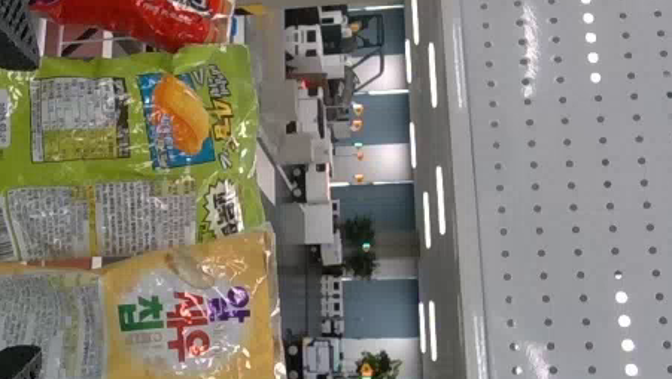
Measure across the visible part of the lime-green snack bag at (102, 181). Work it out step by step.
Real size: about 13.7 cm
Edges: (95, 60), (107, 255)
Size in pixels = sqrt((107 - 95)^2 + (255 - 60)^2) = 195 px
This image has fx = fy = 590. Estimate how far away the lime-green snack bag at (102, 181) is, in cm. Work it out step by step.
Distance = focal length * real size / size in pixels = 590 * 13.7 / 195 = 41.5 cm
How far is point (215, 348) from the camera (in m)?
0.385
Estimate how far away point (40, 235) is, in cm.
40.1
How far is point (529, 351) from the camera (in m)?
0.397
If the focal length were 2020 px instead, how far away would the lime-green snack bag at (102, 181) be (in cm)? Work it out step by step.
Distance = focal length * real size / size in pixels = 2020 * 13.7 / 195 = 141.9 cm
